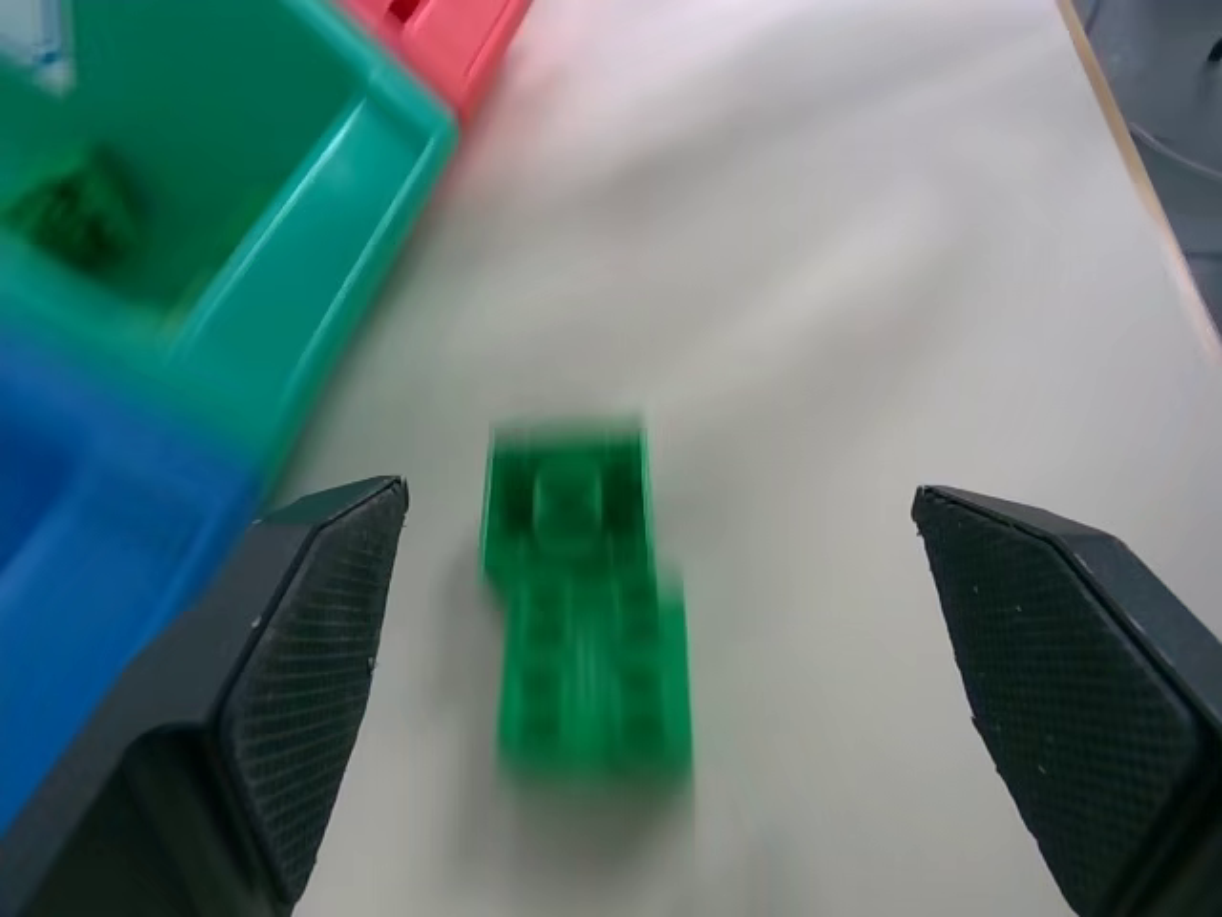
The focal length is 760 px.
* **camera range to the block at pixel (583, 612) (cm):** 14.3
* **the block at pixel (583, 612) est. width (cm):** 3.4
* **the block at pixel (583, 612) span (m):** 0.072
